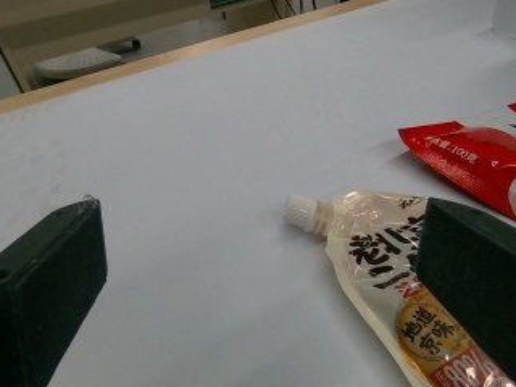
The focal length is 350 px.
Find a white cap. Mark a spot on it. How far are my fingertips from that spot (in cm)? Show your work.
Where the fingertips would meet: at (252, 216), depth: about 11.4 cm
White cap: at (302, 205), depth: about 20.2 cm
Ahead = object depth - fingertip depth = 20.2 - 11.4 = 8.8 cm
Right of the fingertips: about 3.6 cm
Down from the fingertips: about 0.0 cm
Distance = sqrt(ahead^2 + right^2 + down^2) = sqrt(8.8^2 + 3.6^2 + 0.0^2) = 9.5 cm
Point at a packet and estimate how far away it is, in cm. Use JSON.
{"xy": [368, 221], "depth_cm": 20.8}
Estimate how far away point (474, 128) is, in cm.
25.2
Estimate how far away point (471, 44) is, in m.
0.381
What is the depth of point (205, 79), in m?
0.377
